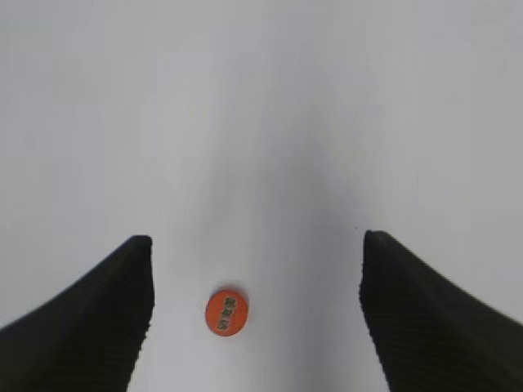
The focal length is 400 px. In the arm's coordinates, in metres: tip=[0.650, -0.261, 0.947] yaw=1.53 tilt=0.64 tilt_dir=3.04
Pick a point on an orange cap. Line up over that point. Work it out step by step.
Orange cap: at (227, 309)
Going straight down, the gripper lands at: (244, 267)
Gap right in the picture ~ -0.011 m
Gap up in the picture ~ -0.026 m
Picture right, in the arm's axes = (cos(yaw), sin(yaw)) = (cos(1.53), sin(1.53)) = (0.041, 0.999)
Picture up, in the arm's axes = (-sin(yaw), cos(yaw)) = (-0.999, 0.041)
Move = gap right * picture right + gap up * picture up = -0.011 * (0.041, 0.999) + (-0.026) * (-0.999, 0.041) = (0.026, -0.012) m
Goal = tip + move = (0.650, -0.261) + (0.026, -0.012) = (0.676, -0.273) m
Length of the move = sqrt(0.026**2 + (-0.012)**2) = 0.029 m
Lined up before the move (within 0.02 m)? 0.029 >= 0.02, so no
